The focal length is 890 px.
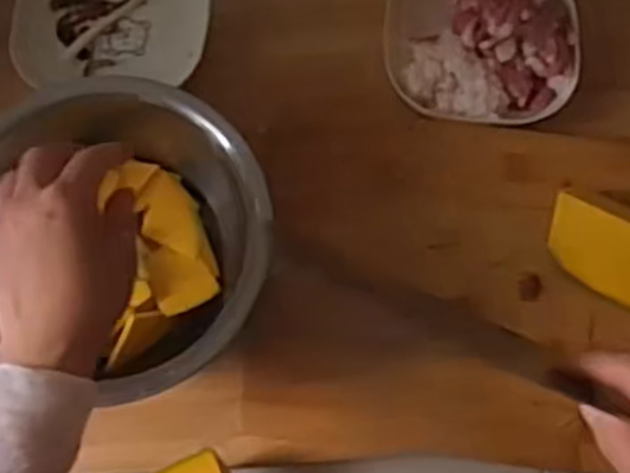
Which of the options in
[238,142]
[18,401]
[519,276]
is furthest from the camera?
[519,276]

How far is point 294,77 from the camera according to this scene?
25.61 inches

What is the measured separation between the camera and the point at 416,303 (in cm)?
58.6

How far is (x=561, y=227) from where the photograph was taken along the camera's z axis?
0.60 m

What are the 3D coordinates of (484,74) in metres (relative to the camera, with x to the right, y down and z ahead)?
(0.126, -0.120, 0.651)

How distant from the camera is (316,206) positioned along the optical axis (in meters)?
0.61

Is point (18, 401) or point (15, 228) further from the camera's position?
point (15, 228)

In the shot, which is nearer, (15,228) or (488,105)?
(15,228)

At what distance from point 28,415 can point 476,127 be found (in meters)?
0.38

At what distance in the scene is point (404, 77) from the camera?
0.65 m

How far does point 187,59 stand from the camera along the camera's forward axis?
663 mm

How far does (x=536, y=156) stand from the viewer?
0.65 meters

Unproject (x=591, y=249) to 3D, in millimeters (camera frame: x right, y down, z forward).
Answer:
(185, 8, 594)

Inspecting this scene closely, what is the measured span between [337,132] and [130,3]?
0.21 metres

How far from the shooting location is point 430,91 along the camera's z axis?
2.143 feet

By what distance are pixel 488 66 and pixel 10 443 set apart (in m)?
0.43

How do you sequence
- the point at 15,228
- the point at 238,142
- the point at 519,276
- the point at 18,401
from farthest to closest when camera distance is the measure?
1. the point at 519,276
2. the point at 238,142
3. the point at 15,228
4. the point at 18,401

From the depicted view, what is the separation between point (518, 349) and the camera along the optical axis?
1.878ft

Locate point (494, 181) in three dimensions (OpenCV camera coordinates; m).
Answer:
(0.131, -0.041, 0.647)

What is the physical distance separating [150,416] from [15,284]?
0.545ft

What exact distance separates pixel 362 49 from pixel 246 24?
0.296ft

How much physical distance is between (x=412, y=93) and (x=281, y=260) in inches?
6.34
